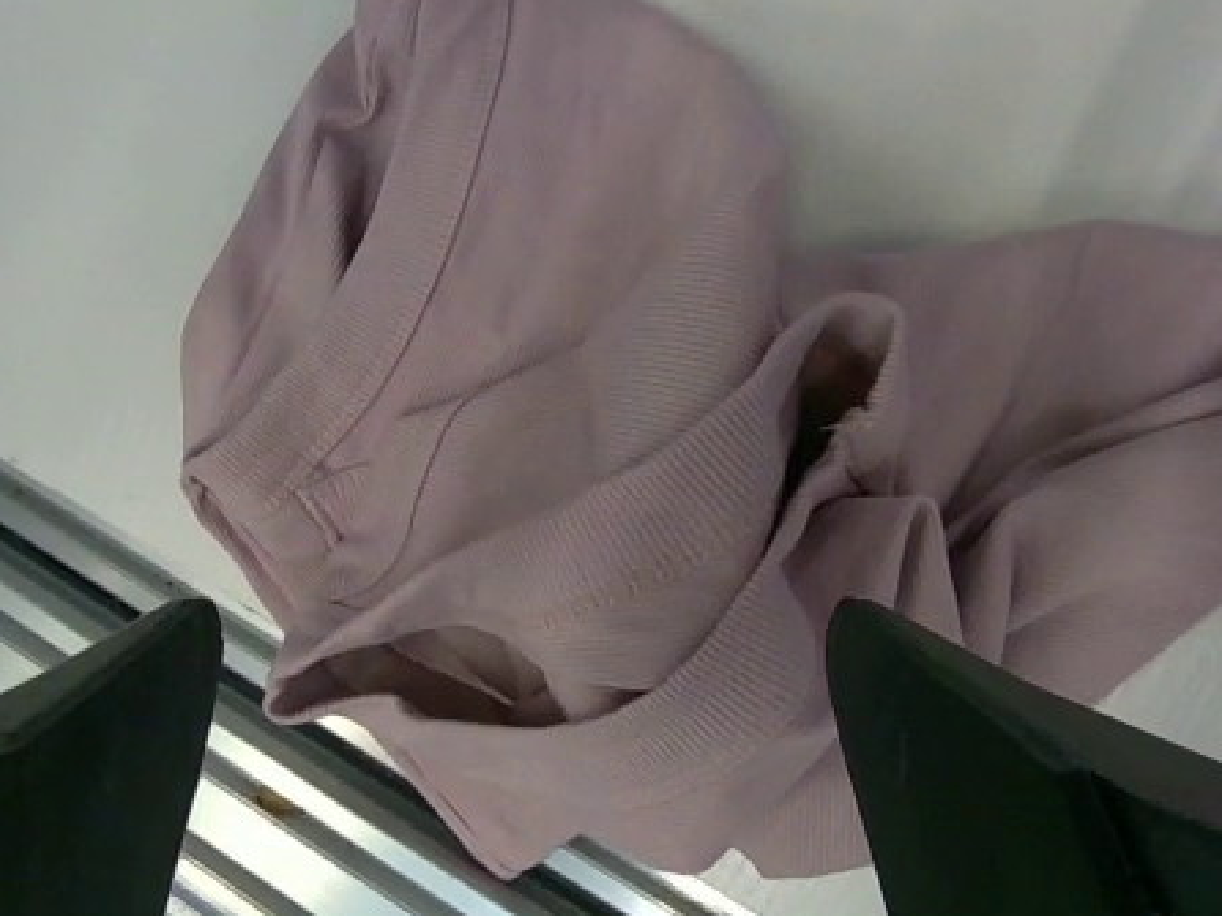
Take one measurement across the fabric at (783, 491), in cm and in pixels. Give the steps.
True size ≈ 27.1 cm
Edges: (218, 261), (1162, 646)
Size in pixels = √((1162 - 218)² + (646 - 261)²) = 1019 px
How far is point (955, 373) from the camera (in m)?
0.258
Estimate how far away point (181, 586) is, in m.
0.348
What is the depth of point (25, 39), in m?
0.350
